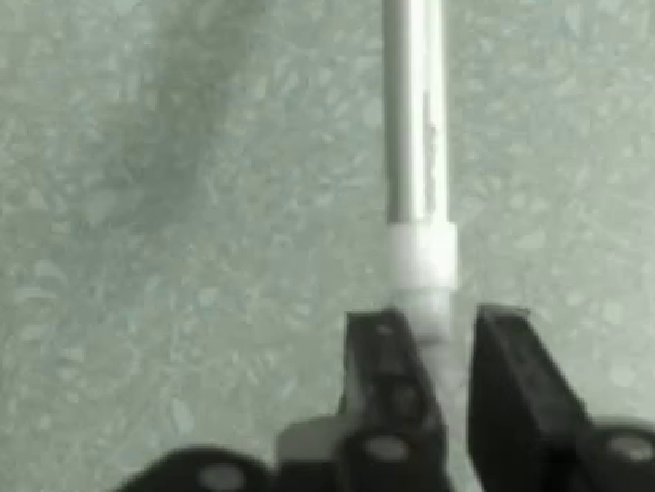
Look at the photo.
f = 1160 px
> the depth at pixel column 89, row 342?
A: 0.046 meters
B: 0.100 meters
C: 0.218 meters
C
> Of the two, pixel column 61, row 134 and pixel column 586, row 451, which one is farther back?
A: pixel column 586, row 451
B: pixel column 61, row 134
B
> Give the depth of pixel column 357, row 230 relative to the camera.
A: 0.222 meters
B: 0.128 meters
A
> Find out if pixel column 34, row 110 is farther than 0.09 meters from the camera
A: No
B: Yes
B
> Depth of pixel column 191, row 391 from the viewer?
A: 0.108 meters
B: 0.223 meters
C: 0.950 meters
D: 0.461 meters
B
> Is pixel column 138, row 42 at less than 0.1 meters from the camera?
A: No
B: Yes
A
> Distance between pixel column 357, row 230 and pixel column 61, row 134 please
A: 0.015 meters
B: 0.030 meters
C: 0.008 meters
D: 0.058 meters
D
